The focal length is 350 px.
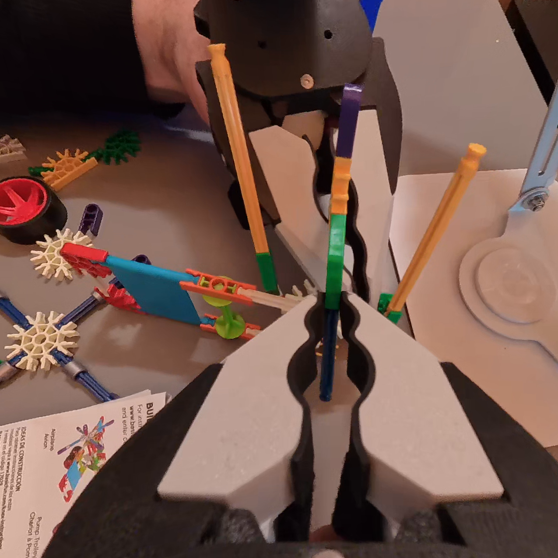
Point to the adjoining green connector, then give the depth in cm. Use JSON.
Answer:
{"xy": [335, 250], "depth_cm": 13.3}

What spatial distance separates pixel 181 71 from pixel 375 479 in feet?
0.861

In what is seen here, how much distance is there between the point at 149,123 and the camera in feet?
1.110

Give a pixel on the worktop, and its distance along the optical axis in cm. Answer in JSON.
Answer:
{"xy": [177, 196], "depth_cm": 29.8}

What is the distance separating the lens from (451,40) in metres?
0.388

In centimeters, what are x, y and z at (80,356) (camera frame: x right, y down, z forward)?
(-12.1, 5.2, 23.9)

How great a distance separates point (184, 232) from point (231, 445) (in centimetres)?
22.9

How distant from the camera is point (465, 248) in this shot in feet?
0.866

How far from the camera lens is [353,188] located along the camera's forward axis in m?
0.175

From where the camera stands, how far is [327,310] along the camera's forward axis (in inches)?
5.46

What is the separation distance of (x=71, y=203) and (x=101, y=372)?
0.133m

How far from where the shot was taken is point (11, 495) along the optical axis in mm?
185

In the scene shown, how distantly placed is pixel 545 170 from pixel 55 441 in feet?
1.157

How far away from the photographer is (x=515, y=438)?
0.207 ft

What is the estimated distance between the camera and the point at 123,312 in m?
0.253

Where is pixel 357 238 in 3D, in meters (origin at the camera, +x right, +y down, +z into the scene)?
(0.041, -0.019, 0.177)
